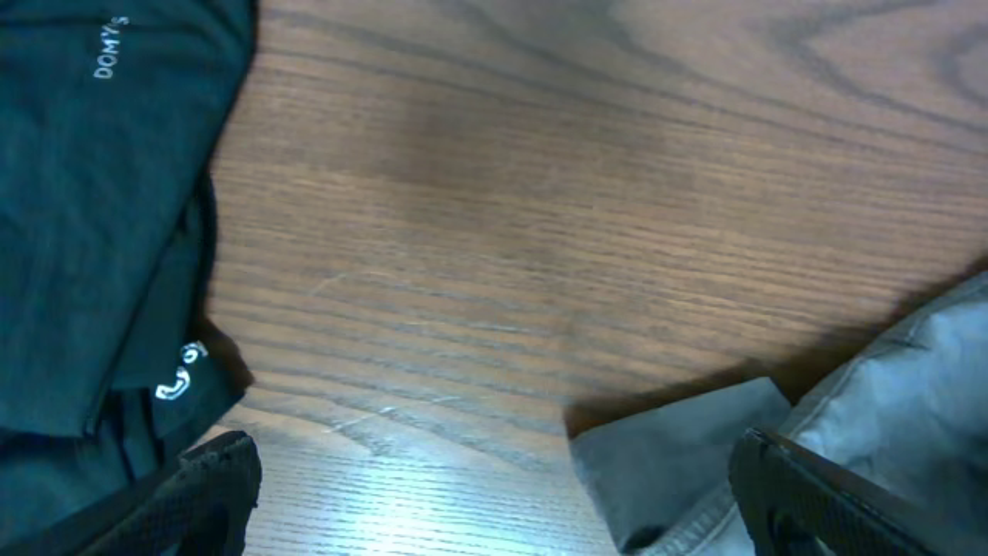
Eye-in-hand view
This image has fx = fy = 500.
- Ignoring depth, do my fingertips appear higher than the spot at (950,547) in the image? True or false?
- True
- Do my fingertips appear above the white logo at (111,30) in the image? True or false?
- False
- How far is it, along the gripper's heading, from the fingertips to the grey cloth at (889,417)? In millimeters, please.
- Approx. 125 mm
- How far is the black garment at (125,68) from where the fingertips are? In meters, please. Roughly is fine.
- Approx. 0.26 m
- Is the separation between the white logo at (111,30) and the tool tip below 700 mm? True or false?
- True
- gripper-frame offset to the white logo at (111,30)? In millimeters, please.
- Left 185 mm, up 74 mm, forward 195 mm
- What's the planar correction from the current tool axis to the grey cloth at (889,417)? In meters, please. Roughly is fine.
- Right 0.20 m, down 0.10 m
